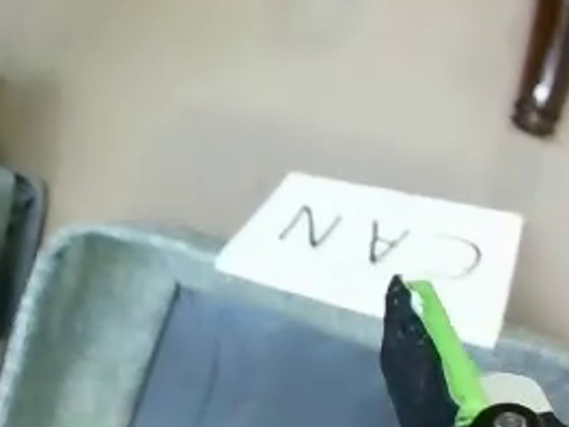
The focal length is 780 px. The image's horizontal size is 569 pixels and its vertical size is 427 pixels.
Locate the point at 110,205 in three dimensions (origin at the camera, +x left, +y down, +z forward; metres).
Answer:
(0.105, -0.004, 0.472)

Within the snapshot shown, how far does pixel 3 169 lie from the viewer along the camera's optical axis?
1.514 ft

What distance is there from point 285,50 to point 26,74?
173 mm

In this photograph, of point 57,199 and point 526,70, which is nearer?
point 526,70

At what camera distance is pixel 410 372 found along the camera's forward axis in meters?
0.14

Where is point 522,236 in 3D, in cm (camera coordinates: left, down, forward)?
(-13.0, 1.4, 41.9)

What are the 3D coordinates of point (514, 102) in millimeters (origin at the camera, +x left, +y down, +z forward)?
(-122, -55, 401)

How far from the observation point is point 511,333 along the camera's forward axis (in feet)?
1.11

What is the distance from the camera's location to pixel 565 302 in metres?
0.41

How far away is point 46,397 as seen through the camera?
415 mm

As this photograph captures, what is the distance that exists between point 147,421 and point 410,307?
1.136 feet

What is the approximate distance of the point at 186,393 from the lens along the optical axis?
17.60 inches

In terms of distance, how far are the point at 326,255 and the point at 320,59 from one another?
0.456 ft

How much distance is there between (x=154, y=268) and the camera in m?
0.44

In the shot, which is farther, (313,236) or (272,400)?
(272,400)

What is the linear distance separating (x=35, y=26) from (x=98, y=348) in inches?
8.50

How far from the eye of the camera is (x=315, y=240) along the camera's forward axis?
36.9 centimetres

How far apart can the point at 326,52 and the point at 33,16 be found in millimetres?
199

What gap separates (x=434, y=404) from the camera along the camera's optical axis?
0.410 feet

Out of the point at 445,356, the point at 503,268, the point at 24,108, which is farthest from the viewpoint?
the point at 24,108

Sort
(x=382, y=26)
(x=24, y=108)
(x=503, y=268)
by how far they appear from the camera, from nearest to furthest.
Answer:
(x=503, y=268) < (x=382, y=26) < (x=24, y=108)

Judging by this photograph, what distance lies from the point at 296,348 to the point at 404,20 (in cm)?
19.3

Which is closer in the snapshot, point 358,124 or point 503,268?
point 503,268
